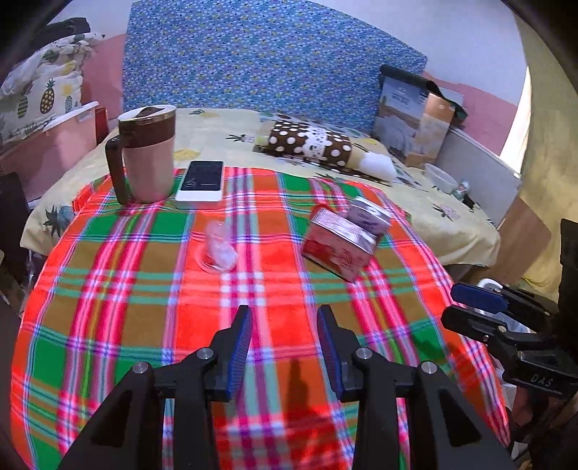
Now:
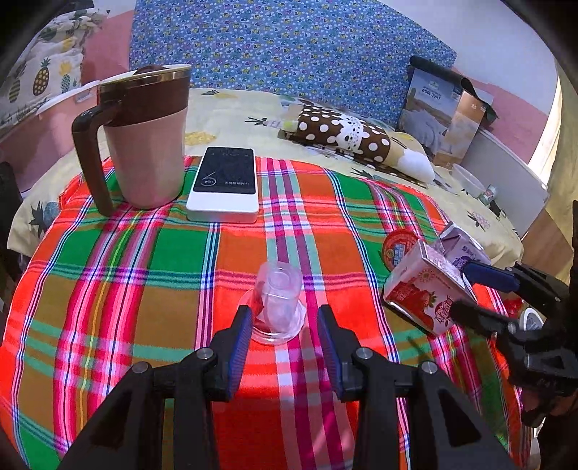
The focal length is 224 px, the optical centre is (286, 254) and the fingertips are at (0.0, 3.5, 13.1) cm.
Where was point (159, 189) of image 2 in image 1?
[157, 190]
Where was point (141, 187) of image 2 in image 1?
[144, 188]
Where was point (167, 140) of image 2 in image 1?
[163, 158]
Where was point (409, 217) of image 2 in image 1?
[341, 200]
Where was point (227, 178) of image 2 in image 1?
[203, 181]
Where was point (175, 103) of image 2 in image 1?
[168, 133]
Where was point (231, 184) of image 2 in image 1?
[205, 185]
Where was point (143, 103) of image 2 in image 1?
[147, 134]
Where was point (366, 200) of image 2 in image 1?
[304, 190]
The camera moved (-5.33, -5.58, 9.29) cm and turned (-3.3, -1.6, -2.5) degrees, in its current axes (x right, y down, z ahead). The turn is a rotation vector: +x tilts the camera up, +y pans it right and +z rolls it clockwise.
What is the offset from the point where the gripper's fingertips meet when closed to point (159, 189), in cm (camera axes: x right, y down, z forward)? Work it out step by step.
Same point in image 1: (157, 190)
Lens distortion: too large to triangulate
Depth by eye ≈ 17.7 cm
Right of the camera ≈ -11.8 cm
Down from the camera ≈ -6.0 cm
From the fingertips = (right, down, depth) − fingertips = (-11.8, -6.0, 17.7) − (0.0, 3.5, 13.1) = (-11.8, -9.5, 4.6) cm
If I closed now, would that point be between the fingertips? no
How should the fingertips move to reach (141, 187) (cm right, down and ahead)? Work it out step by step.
Same point in image 1: (144, 188)
Lens distortion: too large to triangulate
Depth by eye ≈ 16.7 cm
Right of the camera ≈ -13.4 cm
Down from the camera ≈ -6.1 cm
From the fingertips = (right, down, depth) − fingertips = (-13.4, -6.1, 16.7) − (0.0, 3.5, 13.1) = (-13.4, -9.6, 3.6) cm
If I closed now, would that point be between the fingertips? no
